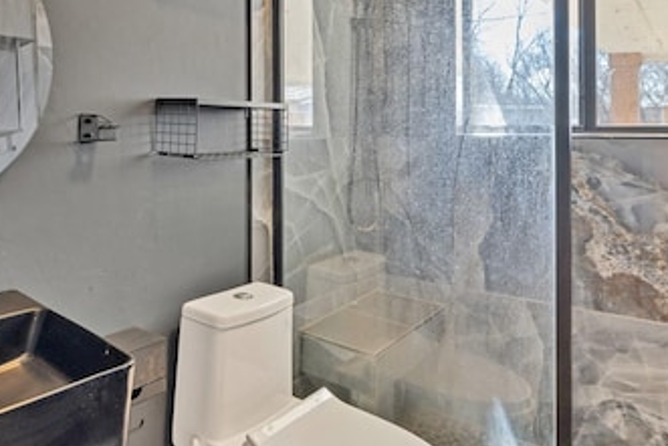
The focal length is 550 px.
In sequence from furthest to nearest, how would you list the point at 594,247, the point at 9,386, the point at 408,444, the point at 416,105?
the point at 594,247 > the point at 416,105 > the point at 408,444 > the point at 9,386

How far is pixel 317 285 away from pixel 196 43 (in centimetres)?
105

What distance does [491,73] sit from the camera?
1799 mm

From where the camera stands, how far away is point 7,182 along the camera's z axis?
120 cm

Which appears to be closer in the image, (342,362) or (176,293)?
(176,293)

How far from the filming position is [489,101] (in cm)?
181

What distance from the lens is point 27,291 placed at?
4.22ft

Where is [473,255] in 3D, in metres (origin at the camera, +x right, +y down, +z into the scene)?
(0.43, 0.09, 1.94)

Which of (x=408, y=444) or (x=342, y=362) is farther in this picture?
(x=342, y=362)

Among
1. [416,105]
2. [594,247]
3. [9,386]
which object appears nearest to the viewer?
[9,386]

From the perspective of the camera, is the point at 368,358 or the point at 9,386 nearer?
the point at 9,386

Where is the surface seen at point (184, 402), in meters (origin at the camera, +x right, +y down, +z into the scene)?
(-0.45, 0.52, 1.65)

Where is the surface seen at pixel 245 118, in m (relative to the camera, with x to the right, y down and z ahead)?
(-0.33, -0.38, 1.96)

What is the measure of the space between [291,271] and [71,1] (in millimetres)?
1280

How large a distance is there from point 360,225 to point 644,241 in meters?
1.12

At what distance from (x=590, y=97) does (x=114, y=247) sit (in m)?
2.04

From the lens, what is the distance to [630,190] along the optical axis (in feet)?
8.02

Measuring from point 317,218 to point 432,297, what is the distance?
20.0 inches

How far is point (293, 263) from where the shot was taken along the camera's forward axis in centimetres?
219

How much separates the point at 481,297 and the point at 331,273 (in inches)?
22.2

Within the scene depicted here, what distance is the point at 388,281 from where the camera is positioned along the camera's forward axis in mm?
2151

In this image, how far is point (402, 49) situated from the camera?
1.98m

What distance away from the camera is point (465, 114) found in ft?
6.14
